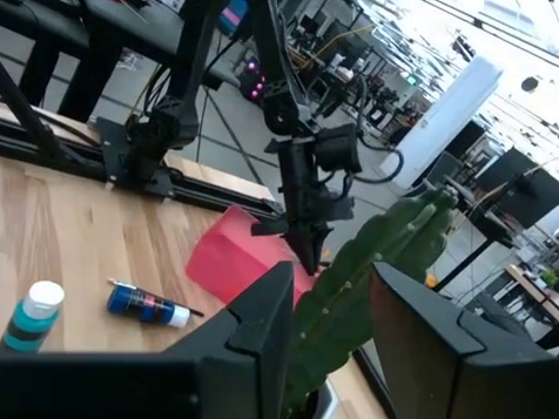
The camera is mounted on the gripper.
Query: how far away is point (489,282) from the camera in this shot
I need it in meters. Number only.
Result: 3.008
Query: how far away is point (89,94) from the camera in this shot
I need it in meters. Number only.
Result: 1.044
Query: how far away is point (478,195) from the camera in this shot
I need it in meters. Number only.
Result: 3.173
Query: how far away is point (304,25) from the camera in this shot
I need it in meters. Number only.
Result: 5.029
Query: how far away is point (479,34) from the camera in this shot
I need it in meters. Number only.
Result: 4.734
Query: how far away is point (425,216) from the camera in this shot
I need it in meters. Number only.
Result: 0.288
